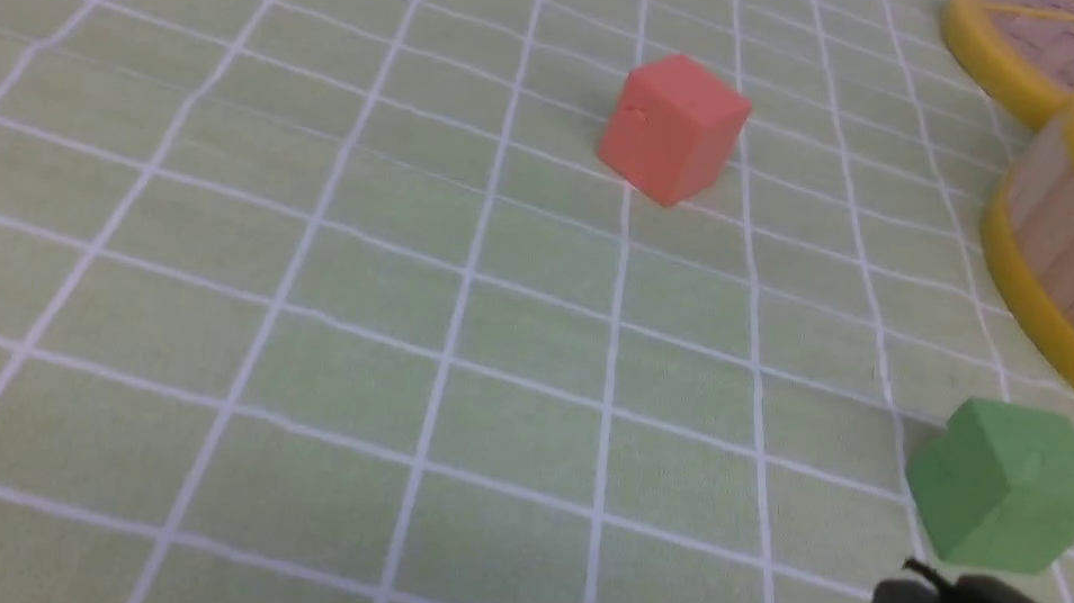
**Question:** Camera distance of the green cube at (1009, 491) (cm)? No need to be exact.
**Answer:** Depth: 27 centimetres.

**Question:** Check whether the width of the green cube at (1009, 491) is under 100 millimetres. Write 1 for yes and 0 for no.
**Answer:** 1

